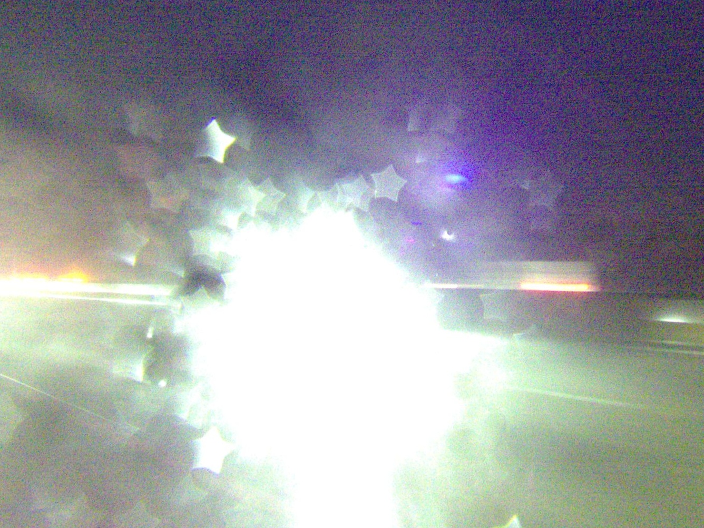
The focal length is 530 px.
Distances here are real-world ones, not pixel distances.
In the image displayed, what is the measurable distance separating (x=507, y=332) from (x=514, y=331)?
0.47ft

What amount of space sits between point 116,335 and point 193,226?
10.5 m

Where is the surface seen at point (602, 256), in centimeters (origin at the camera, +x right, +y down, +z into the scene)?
(912, -25, 1859)

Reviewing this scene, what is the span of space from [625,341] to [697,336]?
1.16 metres

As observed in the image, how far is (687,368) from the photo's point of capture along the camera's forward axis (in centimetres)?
713

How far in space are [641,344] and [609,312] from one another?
819mm

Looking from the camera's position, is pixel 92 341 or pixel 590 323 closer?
pixel 590 323

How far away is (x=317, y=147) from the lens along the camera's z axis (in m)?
2.63

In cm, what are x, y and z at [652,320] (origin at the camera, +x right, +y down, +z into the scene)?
(553, 101, 934)

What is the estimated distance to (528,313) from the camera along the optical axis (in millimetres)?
11050

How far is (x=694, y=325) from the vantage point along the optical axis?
8840 millimetres

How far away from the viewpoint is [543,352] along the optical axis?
10.7 metres

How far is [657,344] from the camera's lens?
9.08 meters

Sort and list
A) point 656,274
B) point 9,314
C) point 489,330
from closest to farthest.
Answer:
point 656,274 < point 489,330 < point 9,314

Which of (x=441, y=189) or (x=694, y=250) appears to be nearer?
(x=694, y=250)

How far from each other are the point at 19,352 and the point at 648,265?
470 inches

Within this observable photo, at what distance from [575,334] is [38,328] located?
45.2 feet

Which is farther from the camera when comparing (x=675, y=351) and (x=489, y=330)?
(x=489, y=330)

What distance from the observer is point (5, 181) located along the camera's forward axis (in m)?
3.89

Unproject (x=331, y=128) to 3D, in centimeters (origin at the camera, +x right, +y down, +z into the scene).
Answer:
(-8, -55, 220)

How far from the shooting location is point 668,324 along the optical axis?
30.1 ft

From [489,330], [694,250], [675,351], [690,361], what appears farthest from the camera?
[694,250]

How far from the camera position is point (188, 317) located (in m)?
6.57
